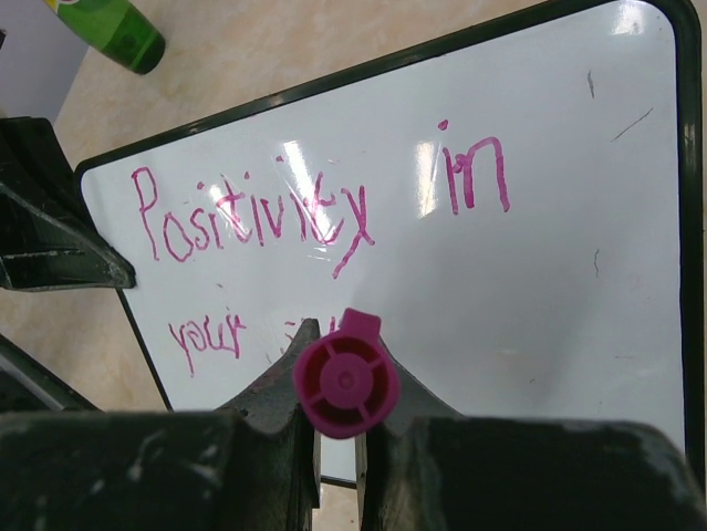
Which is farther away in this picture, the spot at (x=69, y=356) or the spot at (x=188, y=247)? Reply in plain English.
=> The spot at (x=69, y=356).
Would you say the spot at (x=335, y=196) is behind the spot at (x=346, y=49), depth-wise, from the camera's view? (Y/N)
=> N
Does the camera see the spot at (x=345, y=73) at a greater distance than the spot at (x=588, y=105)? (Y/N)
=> Y
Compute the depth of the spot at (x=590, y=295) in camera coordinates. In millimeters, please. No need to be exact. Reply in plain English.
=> The camera is 151 millimeters from the spot at (x=590, y=295).
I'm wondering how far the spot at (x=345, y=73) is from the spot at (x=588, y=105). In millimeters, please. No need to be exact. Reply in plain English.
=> I'd say 84 millimeters.
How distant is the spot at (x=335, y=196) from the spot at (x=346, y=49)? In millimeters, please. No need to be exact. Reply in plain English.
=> 255 millimeters
